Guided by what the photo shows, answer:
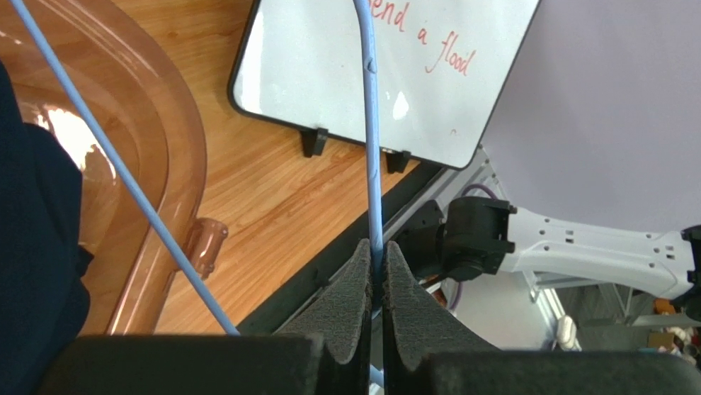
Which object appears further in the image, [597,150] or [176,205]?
[597,150]

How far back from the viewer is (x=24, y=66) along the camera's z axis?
0.36 metres

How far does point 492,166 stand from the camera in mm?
836

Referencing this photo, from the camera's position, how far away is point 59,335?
26.5cm

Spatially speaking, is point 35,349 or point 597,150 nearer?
point 35,349

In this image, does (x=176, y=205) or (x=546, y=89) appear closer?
(x=176, y=205)

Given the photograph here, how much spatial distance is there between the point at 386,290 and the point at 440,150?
573 millimetres

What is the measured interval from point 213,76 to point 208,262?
9.58 inches

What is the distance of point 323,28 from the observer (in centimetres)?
46.3

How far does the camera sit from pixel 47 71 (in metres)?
0.36

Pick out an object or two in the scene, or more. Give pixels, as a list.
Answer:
- blue wire hanger (369, 94)

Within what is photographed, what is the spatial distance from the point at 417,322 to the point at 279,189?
1.378 feet

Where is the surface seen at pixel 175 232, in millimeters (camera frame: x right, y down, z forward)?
(-111, 22, 301)

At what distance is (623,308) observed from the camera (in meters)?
2.83

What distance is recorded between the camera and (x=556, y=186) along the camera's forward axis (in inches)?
30.62

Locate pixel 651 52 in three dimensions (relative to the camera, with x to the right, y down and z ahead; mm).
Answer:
(419, -201, 604)

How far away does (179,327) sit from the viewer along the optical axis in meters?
0.39

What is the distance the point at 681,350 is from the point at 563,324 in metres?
3.67
